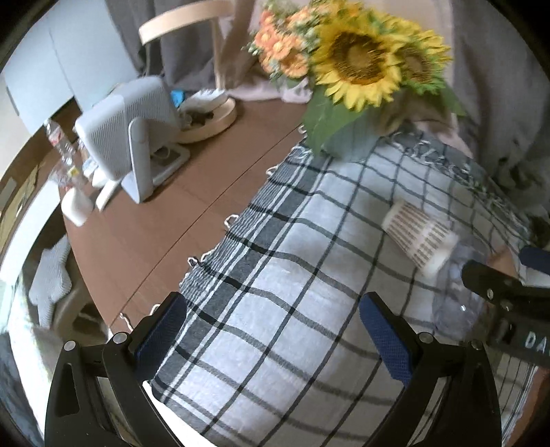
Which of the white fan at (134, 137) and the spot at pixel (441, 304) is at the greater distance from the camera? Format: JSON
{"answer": "white fan at (134, 137)"}
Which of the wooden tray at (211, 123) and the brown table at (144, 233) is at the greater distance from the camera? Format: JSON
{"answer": "wooden tray"}
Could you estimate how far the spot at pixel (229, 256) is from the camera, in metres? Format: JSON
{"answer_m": 0.256}
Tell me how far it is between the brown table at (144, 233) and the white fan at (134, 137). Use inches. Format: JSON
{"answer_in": 5.9}
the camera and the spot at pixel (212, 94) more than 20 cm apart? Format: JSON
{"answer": true}
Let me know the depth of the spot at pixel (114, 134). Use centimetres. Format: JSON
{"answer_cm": 21.7}
